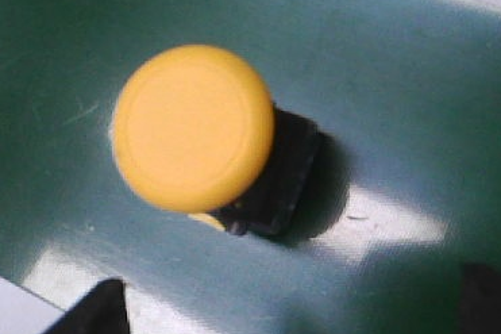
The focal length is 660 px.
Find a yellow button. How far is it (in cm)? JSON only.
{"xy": [193, 112], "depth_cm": 15.0}
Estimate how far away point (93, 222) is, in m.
0.23
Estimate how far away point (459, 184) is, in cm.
20.8
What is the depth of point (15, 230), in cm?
23.4
